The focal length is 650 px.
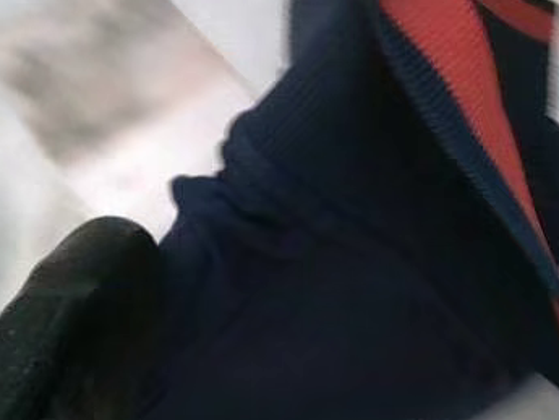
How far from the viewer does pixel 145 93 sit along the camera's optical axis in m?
0.992

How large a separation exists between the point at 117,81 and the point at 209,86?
156 millimetres

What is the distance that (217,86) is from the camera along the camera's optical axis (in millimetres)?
952

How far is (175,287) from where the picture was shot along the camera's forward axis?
4.39 inches

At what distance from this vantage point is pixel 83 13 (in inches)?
42.26

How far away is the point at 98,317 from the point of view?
0.077m

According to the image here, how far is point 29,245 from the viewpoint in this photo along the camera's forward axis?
0.992 metres

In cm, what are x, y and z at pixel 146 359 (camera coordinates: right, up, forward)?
(-1.9, -2.2, 9.7)

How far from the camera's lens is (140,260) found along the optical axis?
0.094 m

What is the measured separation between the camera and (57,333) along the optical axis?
0.229 feet

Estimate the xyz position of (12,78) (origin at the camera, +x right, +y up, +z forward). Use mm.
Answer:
(-427, 210, 1089)

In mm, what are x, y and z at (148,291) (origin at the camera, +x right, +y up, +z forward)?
(-19, -12, 96)

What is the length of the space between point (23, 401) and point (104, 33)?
3.465ft

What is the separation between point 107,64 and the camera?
103.1 cm
